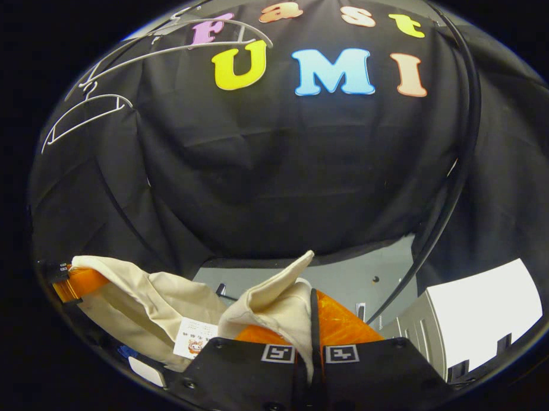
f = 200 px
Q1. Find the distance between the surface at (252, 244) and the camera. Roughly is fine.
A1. 106 cm

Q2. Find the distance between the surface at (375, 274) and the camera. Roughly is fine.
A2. 86 cm

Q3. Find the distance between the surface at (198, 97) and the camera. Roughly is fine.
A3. 68 cm

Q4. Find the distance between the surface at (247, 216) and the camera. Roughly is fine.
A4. 96 cm

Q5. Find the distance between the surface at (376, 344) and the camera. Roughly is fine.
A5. 5 cm

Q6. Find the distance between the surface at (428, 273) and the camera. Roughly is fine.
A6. 70 cm

